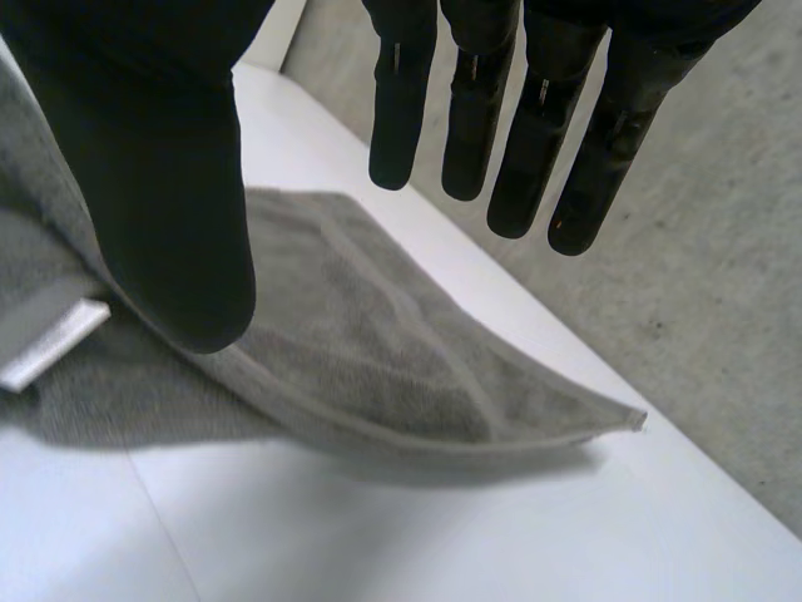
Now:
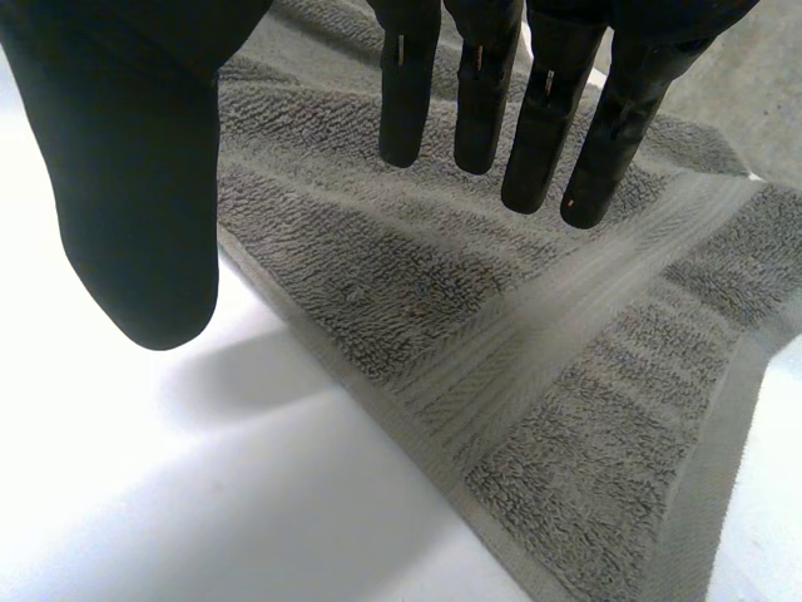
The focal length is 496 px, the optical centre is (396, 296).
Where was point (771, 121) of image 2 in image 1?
[584, 290]
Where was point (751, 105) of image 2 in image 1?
[569, 274]
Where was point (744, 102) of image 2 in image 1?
[564, 270]
